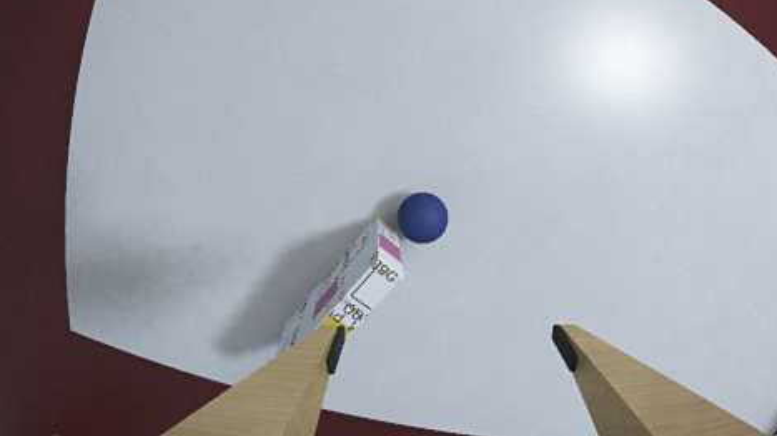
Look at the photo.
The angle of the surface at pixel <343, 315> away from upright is 89 degrees.
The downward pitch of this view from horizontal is 74 degrees.
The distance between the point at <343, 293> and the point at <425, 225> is 8 cm.
